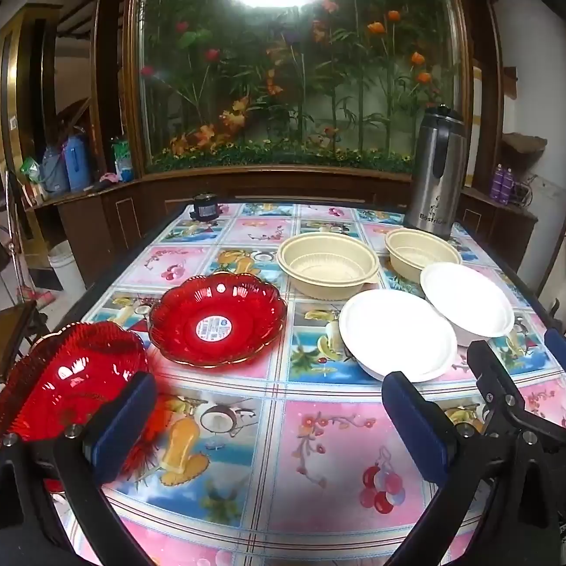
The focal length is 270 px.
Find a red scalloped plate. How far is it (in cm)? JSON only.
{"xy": [218, 319], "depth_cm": 33.4}
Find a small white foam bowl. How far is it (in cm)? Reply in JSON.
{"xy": [474, 305], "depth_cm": 31.2}
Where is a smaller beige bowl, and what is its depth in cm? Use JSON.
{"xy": [412, 248], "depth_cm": 45.2}
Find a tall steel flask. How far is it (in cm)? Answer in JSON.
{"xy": [441, 150], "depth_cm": 39.4}
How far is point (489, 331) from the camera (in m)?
0.273
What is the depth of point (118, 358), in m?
0.253
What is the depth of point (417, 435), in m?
0.074
